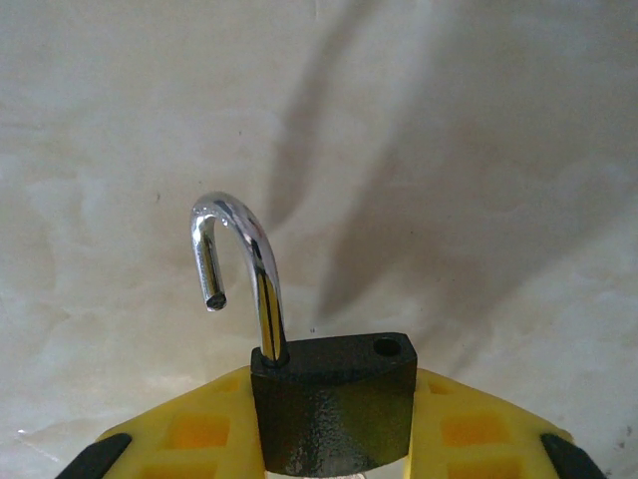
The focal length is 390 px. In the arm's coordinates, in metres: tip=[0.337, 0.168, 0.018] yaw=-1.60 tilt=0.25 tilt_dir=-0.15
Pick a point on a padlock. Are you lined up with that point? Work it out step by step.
Padlock: pixel (334, 409)
Going straight down, the gripper lands at: (321, 392)
Error right in the image ≈ 0.002 m
Error up in the image ≈ 0.010 m (measured parallel to the ground, though from here the point appears below the landing spot)
Image right, in the arm's axes = (cos(yaw), sin(yaw)) = (cos(-1.60), sin(-1.60)) = (-0.029, -1.000)
Image up, in the arm's axes = (-sin(yaw), cos(yaw)) = (1.000, -0.029)
Move = error right × image right + error up × image up = 0.002 × (-0.029, -1.000) + 0.010 × (1.000, -0.029) = (0.010, -0.002) m
New position = tip + move = (0.337, 0.168) + (0.010, -0.002) = (0.347, 0.166) m
Length of the move = √(0.010² + (-0.002)²) = 0.010 m
Lined up (within 0.02 m)? 0.010 < 0.02, so yes
